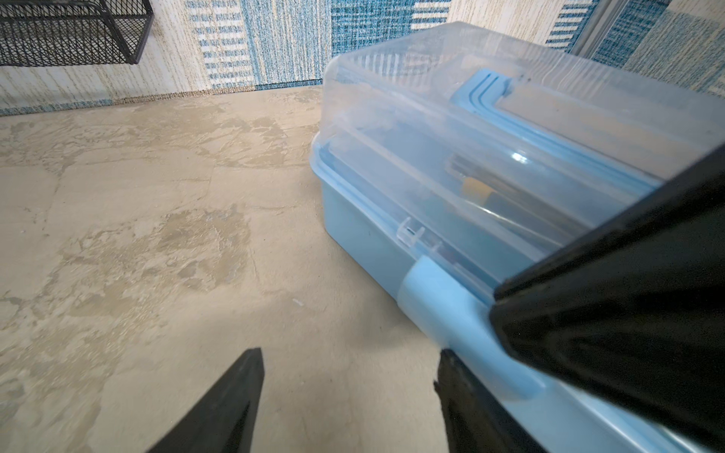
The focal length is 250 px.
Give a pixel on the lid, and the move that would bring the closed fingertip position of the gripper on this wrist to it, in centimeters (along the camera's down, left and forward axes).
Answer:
[487, 187], offset (-6.3, -5.7, 0.9)

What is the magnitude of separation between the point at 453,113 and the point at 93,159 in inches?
14.10

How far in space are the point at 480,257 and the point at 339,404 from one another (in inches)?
4.38

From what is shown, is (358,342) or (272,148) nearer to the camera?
(358,342)

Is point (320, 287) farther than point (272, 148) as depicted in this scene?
No

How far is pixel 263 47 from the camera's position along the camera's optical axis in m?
0.39

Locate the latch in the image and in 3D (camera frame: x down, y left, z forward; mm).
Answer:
(431, 290), at (23, -28, 87)

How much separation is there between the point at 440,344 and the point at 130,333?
0.19m

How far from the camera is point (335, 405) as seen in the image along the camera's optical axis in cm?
14.7

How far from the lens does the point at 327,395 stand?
0.490ft

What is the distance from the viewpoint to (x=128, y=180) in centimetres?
25.3

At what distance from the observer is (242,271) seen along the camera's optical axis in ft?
0.65

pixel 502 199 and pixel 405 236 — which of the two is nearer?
pixel 502 199

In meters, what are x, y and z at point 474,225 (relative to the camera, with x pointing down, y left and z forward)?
(0.003, -0.054, 0.109)

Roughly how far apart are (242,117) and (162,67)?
154mm

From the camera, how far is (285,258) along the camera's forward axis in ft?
0.68

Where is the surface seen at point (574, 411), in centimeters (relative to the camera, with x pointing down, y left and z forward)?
(6.9, -8.7, 9.8)

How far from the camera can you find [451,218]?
0.379 feet

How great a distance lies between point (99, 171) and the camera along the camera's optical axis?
259 mm
